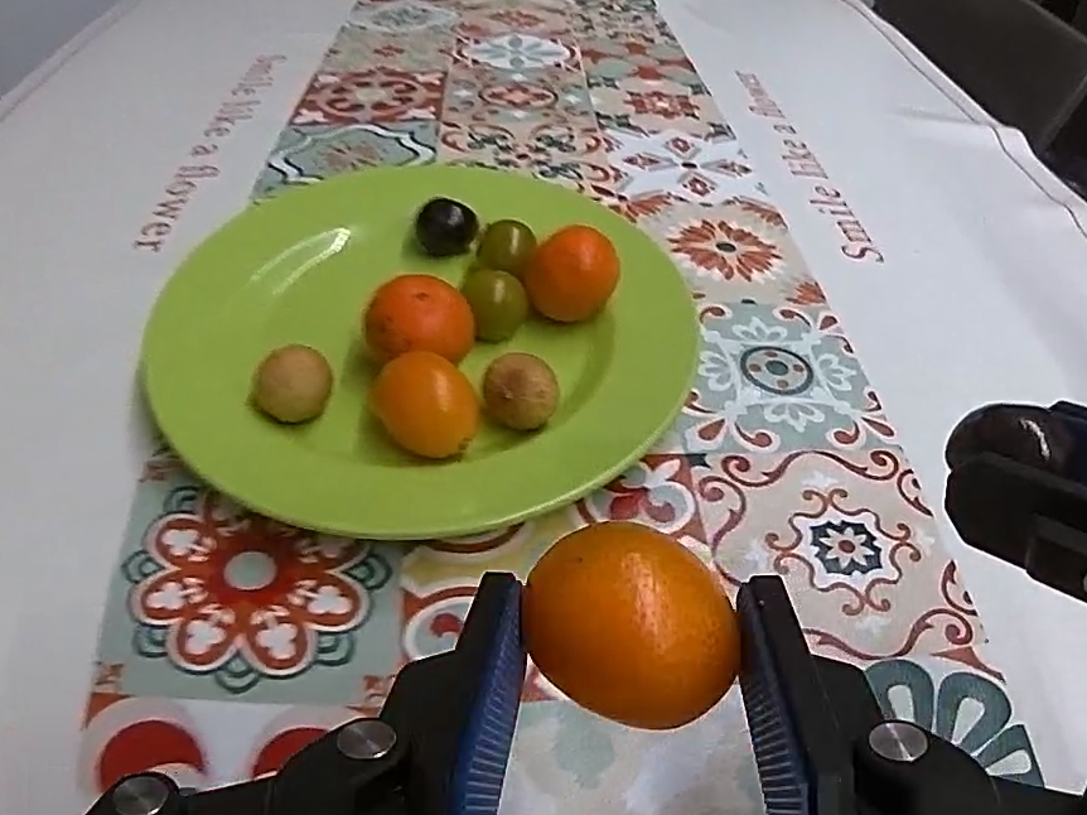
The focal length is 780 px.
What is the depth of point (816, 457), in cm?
29.3
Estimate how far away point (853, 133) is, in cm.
53.9
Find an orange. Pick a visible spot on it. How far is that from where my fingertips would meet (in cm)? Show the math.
Where the fingertips would meet: at (629, 601), depth ≈ 13.1 cm
Orange: at (628, 621), depth ≈ 10.6 cm
Forward = object depth - fingertip depth = 10.6 - 13.1 = -2.5 cm
Right of the fingertips ≈ 0.0 cm
Down from the fingertips ≈ -0.4 cm
Straight-line distance = √(forward² + right² + down²) = √((-2.5)² + 0.0² + (-0.4)²) = 2.5 cm
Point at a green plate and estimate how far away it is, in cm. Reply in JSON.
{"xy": [293, 274], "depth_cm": 31.4}
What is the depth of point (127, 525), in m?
0.22
